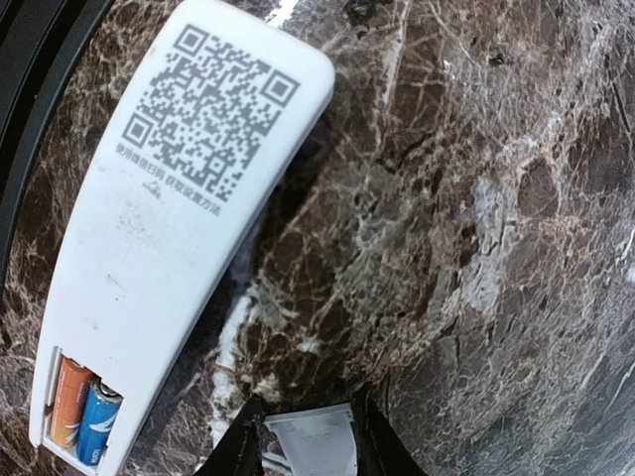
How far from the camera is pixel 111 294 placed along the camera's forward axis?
0.209 feet

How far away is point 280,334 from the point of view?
0.089 meters

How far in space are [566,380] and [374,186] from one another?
10.6cm

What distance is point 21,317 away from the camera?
0.089 metres

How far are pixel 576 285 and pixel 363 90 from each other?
0.090 metres

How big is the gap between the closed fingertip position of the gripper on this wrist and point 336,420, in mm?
9

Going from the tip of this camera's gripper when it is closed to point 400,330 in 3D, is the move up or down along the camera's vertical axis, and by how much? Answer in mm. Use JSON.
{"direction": "up", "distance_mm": 27}

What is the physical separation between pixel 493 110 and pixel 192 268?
0.081 metres

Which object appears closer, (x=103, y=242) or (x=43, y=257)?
(x=103, y=242)

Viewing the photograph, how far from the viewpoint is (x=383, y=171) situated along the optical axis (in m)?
0.079

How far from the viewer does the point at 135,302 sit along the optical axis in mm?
64

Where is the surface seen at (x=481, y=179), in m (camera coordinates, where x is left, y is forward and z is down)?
(-0.045, 0.079, -0.015)

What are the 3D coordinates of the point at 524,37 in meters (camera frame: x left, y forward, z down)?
(-0.060, 0.070, -0.056)

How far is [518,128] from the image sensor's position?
0.076 meters

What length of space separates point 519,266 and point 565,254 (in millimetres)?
19

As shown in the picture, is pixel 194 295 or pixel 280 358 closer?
pixel 194 295

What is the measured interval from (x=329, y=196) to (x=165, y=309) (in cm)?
4.5

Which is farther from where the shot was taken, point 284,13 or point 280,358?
point 280,358

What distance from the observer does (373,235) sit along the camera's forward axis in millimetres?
83

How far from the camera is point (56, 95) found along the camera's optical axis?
0.073 m

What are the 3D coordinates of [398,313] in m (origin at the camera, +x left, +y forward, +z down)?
(-0.024, 0.087, 0.020)

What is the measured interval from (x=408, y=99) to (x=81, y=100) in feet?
0.284

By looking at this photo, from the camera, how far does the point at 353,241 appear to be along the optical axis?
8.3 centimetres

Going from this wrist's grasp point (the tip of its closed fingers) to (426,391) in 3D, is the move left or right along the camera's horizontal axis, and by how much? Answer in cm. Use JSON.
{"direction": "right", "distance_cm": 3.6}

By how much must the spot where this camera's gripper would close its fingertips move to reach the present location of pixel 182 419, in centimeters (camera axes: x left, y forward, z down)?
(4.2, 0.3, 0.8)
